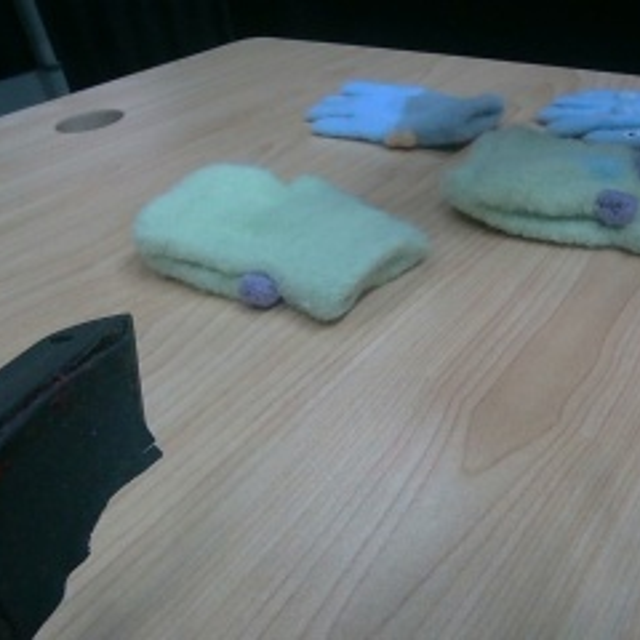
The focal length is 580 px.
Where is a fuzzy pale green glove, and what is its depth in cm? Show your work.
Pixel: (257, 238)
Edge pixels: (143, 212), (409, 267)
Apparent size = √((409 − 143)² + (267 − 212)²) = 272 px
Actual size ≈ 11.4 cm
Depth = focal length × actual size / apparent size = 580 × 11.4 / 272 = 24.3 cm
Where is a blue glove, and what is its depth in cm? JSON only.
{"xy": [401, 116], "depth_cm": 35.5}
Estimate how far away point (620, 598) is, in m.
0.127
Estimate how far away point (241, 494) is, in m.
0.156
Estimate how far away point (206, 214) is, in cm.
24.4
